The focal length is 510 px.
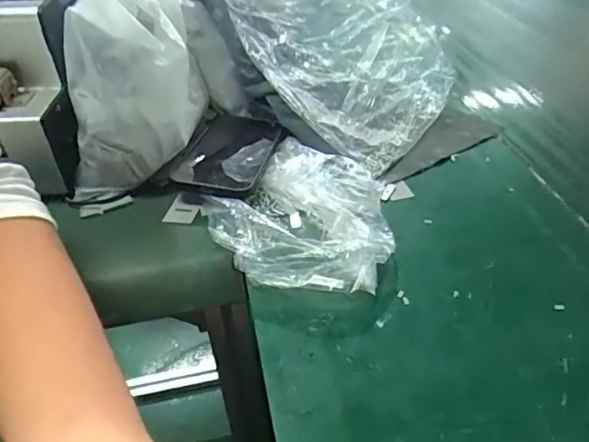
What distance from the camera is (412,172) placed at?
479mm

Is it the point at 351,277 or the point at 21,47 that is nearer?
the point at 351,277

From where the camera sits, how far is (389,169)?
18.86 inches

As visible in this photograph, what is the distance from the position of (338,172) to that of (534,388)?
0.211 m

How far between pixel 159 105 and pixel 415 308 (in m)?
0.277

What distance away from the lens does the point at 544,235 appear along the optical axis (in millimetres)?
412

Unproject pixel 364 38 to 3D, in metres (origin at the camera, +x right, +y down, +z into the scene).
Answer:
(0.084, -0.220, 0.608)

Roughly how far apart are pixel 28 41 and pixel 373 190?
30.9 centimetres

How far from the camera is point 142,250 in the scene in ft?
1.335

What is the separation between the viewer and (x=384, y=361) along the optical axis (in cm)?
32.4

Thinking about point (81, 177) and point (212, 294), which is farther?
point (81, 177)

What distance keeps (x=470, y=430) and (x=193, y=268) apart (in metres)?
0.222

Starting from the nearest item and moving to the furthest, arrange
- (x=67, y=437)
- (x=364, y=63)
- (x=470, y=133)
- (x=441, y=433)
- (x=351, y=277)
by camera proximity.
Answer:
(x=67, y=437) < (x=441, y=433) < (x=351, y=277) < (x=470, y=133) < (x=364, y=63)

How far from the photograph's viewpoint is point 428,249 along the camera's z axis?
40.0 cm

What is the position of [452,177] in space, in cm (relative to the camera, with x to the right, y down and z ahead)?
(14.8, -4.0, 47.2)

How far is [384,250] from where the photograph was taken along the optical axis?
374 millimetres

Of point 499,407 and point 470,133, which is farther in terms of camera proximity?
point 470,133

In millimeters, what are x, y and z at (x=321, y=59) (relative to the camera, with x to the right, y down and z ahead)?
(31, -188, 589)

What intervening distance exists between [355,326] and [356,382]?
4.2 centimetres

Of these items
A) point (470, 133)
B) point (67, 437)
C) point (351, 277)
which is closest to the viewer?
point (67, 437)

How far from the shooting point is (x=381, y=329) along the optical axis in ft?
1.127

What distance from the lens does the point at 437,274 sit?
14.99 inches

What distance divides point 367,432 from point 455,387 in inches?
2.57
